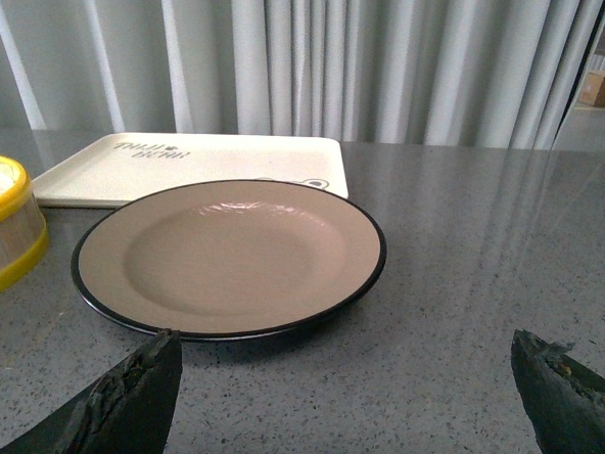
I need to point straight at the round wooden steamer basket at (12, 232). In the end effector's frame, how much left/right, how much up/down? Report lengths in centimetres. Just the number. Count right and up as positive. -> [-24.8, -8.3]
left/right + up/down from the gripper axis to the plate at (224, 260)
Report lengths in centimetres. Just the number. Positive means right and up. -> [-7.6, -10.7]
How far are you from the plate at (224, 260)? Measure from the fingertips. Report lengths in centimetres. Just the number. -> 25.0
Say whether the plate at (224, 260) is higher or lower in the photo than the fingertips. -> higher
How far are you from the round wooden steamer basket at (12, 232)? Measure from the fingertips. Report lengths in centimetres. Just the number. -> 34.0
